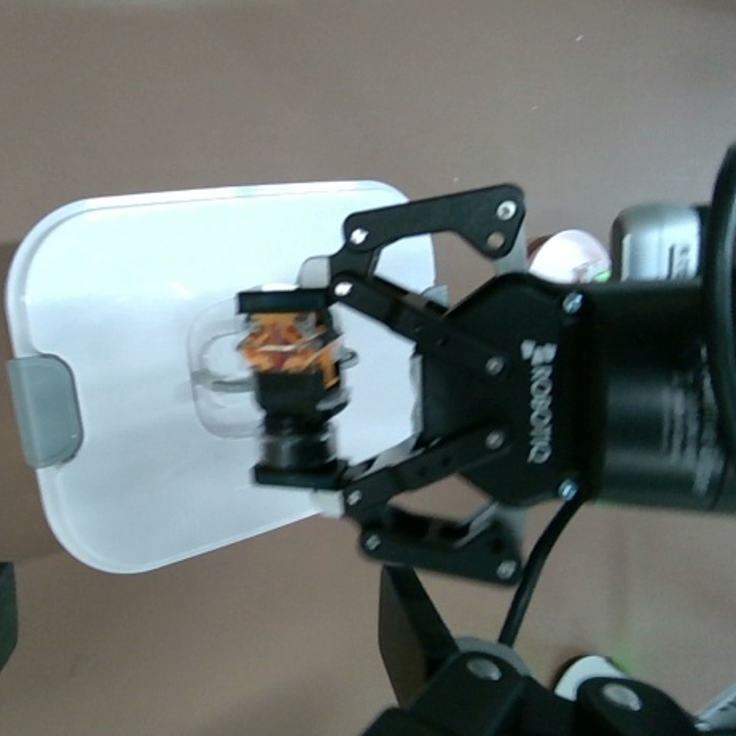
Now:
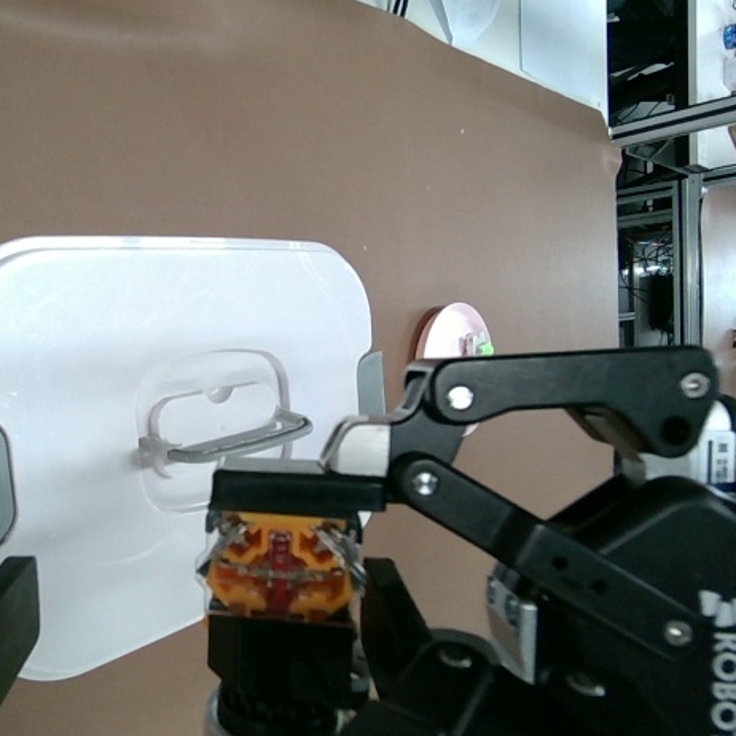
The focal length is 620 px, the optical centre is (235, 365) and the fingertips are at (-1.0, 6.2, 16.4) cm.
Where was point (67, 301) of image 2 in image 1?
[120, 253]
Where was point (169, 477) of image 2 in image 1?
[222, 407]
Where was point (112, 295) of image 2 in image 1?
[160, 245]
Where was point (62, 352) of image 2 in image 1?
[117, 298]
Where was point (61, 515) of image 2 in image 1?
[123, 435]
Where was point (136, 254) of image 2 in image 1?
[182, 206]
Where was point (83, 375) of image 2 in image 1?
[136, 317]
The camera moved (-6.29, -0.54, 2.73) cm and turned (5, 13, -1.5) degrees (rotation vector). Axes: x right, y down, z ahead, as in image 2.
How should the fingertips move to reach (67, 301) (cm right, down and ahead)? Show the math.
Same point in image 1: (120, 253)
Lens distortion: small
Without the rotation = (120, 253) rotated by (-5, -13, 1.5) degrees = (-30, 297)
Parallax in x = -30 - 67 = -97 px
Pixels from centre = -30 - 235 = -265 px
Depth = (focal length * move right - pixels from centre * move ahead) / parallax = (620 * (-6.29) - (-265) * 2.73) / (-97) = (-3899.8 - (-723.45)) / (-97) = -3176.35 / (-97) = 32.7 cm
Right of the camera = (x - centre x) * depth / focal length = (67 - 235) * 32.7 / 620 = -8.9 cm
Down from the camera = (y - centre y) * depth / focal length = (301 - 365) * 32.7 / 620 = -3.4 cm
Offset = (right, down, depth) - fingertips = (-8.9, -3.4, 32.7) - (-1.0, 6.2, 16.4) = (-7.9, -9.6, 16.3) cm
Between the fingers? no
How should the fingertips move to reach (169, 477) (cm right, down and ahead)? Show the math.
Same point in image 1: (222, 407)
Lens distortion: small
Without the rotation = (222, 407) rotated by (-5, -13, 1.5) degrees = (75, 462)
Parallax in x = 75 - 169 = -94 px
Pixels from centre = 75 - 235 = -160 px
Depth = (focal length * move right - pixels from centre * move ahead) / parallax = (620 * (-6.29) - (-160) * 2.73) / (-94) = (-3899.8 - (-436.8)) / (-94) = -3463 / (-94) = 36.8 cm
Right of the camera = (x - centre x) * depth / focal length = (169 - 235) * 36.8 / 620 = -3.9 cm
Down from the camera = (y - centre y) * depth / focal length = (477 - 365) * 36.8 / 620 = 6.6 cm
Offset = (right, down, depth) - fingertips = (-3.9, 6.6, 36.8) - (-1.0, 6.2, 16.4) = (-2.9, 0.4, 20.4) cm
Between the fingers? no
